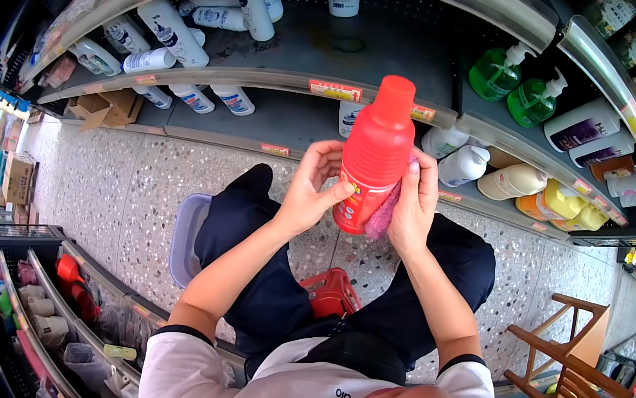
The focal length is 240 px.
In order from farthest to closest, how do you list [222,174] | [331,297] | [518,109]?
1. [222,174]
2. [331,297]
3. [518,109]

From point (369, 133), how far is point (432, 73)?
0.316 m

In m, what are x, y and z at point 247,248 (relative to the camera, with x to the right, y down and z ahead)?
(-0.100, 0.069, 0.324)

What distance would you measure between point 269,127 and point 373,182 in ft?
1.917

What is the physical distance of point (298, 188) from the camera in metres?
0.296

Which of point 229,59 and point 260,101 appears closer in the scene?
point 229,59

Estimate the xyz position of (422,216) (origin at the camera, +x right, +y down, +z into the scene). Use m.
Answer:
(0.122, 0.020, 0.263)

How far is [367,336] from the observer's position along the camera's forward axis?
395 millimetres

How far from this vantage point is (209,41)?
459 millimetres

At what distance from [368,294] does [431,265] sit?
22.81 inches

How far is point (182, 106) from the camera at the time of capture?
2.611ft

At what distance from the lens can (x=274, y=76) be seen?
414 millimetres

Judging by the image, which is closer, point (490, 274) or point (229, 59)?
point (490, 274)

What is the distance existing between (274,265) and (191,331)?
0.620ft

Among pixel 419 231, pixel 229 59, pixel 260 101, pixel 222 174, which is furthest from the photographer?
pixel 222 174

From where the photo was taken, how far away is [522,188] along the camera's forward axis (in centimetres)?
51.0

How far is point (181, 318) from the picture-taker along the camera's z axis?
26.7 cm

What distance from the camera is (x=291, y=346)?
0.387 m

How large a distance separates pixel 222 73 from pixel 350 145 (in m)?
0.377

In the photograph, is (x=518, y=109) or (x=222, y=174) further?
(x=222, y=174)

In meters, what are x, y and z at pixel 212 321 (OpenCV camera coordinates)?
(-0.163, 0.183, 0.306)

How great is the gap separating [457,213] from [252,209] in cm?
77.8

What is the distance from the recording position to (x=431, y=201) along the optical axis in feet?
0.859
